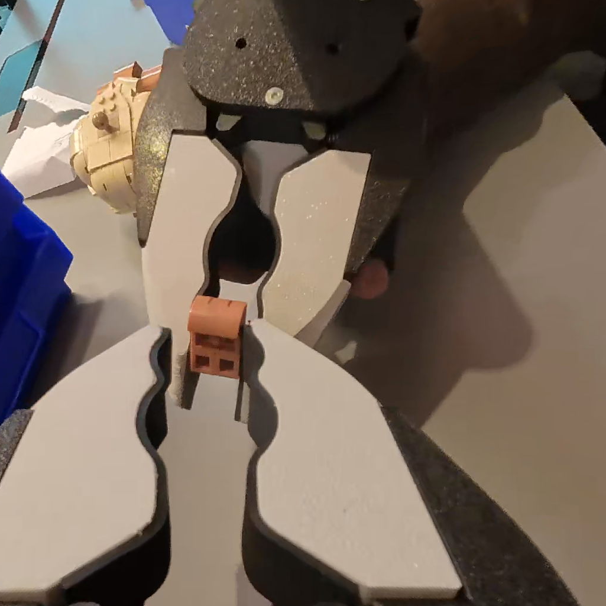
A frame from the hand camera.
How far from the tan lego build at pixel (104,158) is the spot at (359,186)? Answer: 0.201 m.
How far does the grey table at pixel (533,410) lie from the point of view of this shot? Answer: 0.204 m.
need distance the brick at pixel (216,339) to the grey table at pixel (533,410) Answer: 0.135 m.
